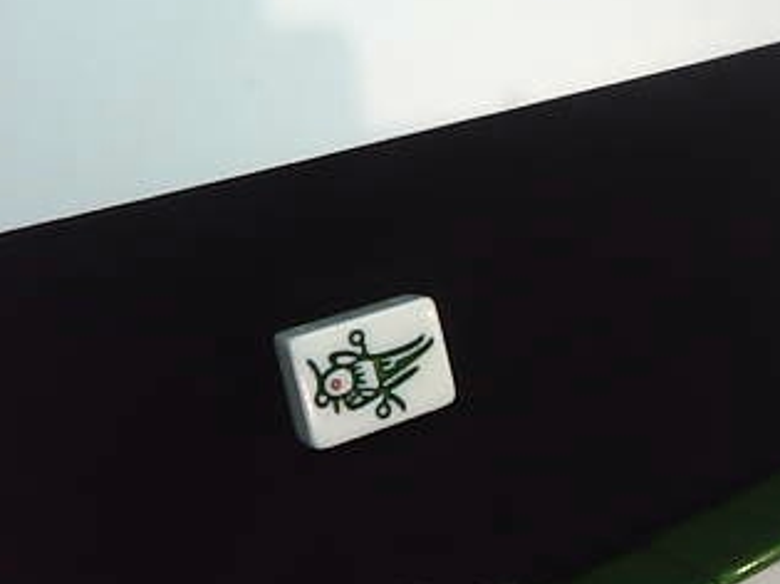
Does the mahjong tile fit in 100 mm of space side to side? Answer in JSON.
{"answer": true}
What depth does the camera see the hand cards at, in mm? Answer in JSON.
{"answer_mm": 347}
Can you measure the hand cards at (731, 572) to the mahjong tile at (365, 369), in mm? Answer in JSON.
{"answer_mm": 131}
